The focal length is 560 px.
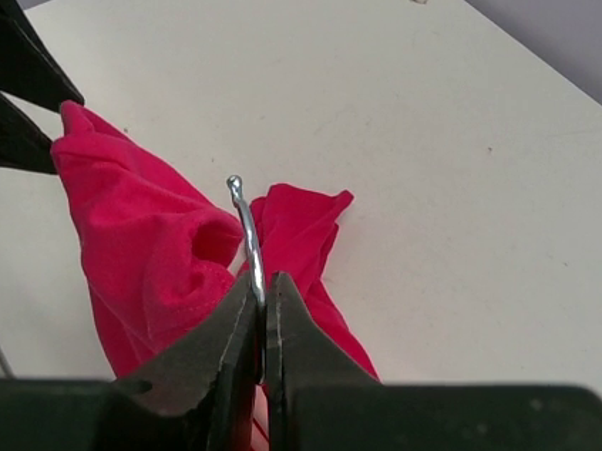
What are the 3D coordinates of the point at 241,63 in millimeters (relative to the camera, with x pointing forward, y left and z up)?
(682, 74, 199)

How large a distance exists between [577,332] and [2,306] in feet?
1.758

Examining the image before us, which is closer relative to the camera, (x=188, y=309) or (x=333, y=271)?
(x=188, y=309)

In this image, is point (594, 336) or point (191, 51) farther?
point (191, 51)

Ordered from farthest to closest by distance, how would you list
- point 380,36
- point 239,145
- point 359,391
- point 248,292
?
point 380,36
point 239,145
point 248,292
point 359,391

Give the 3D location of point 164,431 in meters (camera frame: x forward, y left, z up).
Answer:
(0.040, 0.010, -0.015)

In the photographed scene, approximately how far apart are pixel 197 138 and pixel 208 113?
0.040m

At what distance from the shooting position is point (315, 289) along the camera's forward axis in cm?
52.4

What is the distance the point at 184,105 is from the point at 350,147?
0.198m

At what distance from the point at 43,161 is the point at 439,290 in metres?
0.385

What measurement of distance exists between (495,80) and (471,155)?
13.1 cm

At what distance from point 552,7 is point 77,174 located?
65.0 centimetres

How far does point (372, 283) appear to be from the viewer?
0.541m

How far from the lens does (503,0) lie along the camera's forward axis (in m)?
0.737

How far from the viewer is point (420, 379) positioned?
1.627ft

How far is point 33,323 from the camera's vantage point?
49.6cm

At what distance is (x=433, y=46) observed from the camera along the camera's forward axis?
72.1cm

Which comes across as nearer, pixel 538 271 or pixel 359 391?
pixel 359 391

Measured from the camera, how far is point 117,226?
0.226m

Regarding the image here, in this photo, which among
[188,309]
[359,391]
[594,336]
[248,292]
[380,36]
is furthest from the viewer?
[380,36]

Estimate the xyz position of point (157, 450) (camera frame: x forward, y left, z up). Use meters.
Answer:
(0.038, 0.010, -0.016)

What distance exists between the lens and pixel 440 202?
0.595 m

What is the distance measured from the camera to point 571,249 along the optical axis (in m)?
0.575
